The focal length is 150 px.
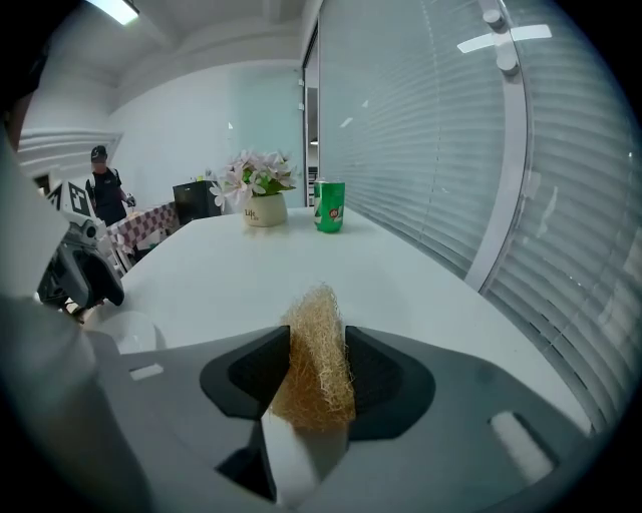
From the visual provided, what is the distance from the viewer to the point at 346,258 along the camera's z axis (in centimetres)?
24.4

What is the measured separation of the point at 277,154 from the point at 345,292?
338 millimetres

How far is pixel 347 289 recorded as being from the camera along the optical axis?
0.181m

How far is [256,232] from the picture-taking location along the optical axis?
0.343 m

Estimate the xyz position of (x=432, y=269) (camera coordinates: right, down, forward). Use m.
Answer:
(0.185, 0.028, 0.213)

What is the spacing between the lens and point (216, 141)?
1391mm

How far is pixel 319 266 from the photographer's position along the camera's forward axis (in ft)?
0.739

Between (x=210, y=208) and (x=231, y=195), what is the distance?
171.0cm

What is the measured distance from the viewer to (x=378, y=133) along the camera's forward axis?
0.384 metres

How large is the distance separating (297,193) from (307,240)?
187.3cm

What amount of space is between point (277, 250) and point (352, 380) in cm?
22.5

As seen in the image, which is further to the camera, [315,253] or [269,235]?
[269,235]

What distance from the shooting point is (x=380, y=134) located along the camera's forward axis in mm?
377

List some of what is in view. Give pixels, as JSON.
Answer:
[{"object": "person", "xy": [103, 184]}]

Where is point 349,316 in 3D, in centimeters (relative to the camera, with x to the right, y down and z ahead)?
(3.0, 6.5, 14.6)

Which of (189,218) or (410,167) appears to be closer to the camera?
(410,167)

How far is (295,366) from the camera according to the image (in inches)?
3.62
